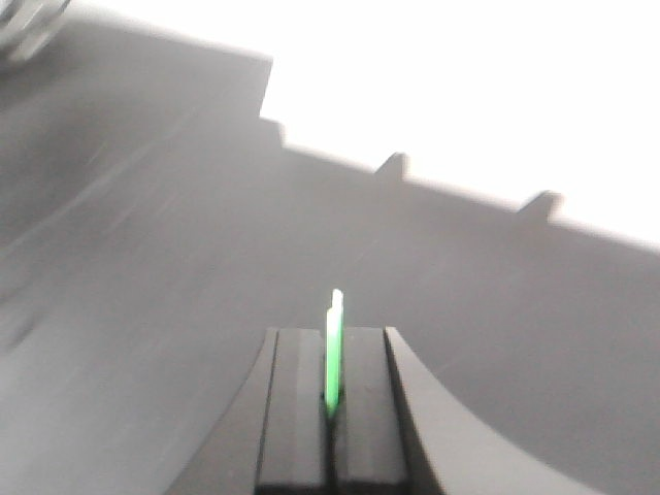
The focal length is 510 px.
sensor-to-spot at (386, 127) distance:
53.0 cm
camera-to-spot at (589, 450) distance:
34.1 cm
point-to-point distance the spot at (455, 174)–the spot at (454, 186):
1.6 cm
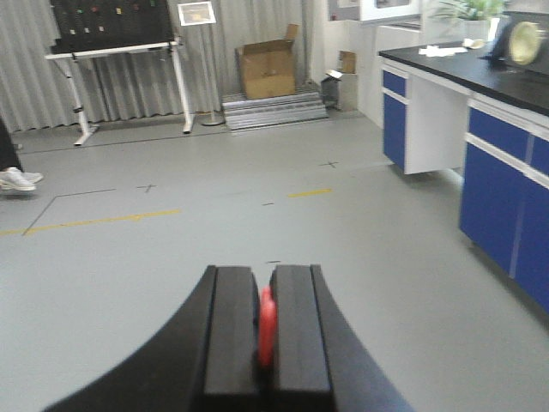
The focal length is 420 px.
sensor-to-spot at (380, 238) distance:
202.3 cm
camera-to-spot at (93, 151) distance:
377.2 cm
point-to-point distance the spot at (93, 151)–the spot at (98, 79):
105.1 cm
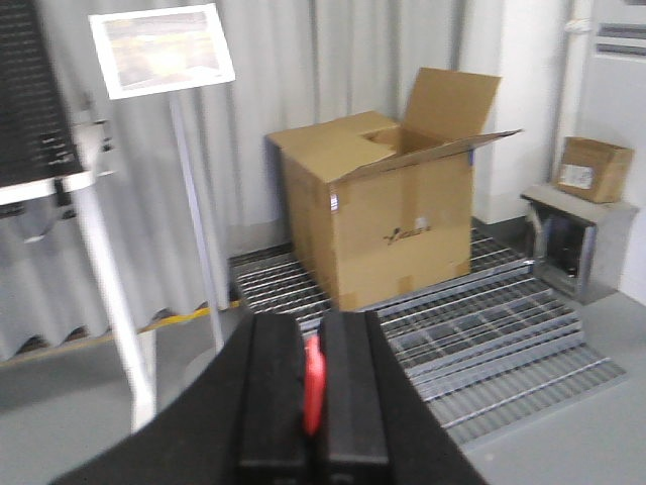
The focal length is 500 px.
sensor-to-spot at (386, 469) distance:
6.8 cm
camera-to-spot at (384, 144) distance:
188.5 cm
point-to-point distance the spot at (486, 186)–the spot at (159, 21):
154.1 cm
